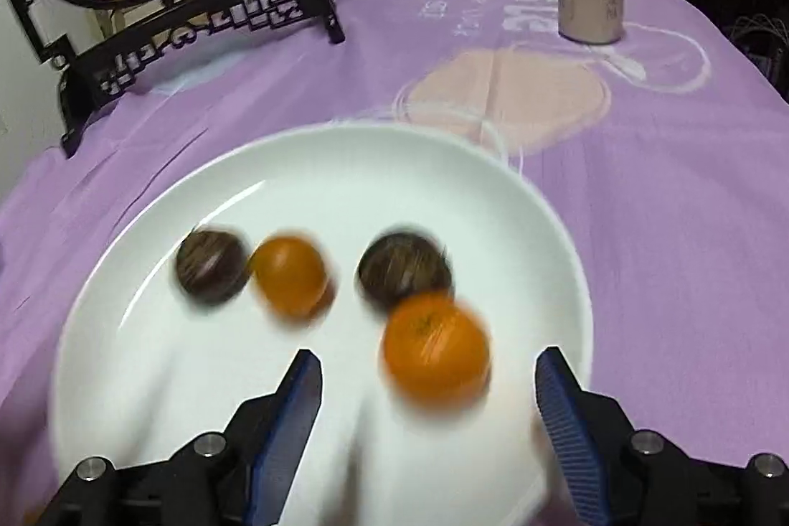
Can you estimate how wide the small orange fruit at pixel (435, 348) actually is? I need it in centimetres. A rough figure will do.

Best guess: 4 cm.

How far back from the lens is the small orange fruit at pixel (435, 348)? I need it in centimetres. A rough figure will do.

14 cm or so.

depth of the white plate
I need it in centimetres. A rough figure will do.

The depth is 14 cm.

What's the distance between the small orange fruit at pixel (435, 348) and the white plate at pixel (399, 504)? I need it in centimetres. A rough figure will do.

Roughly 6 cm in a straight line.

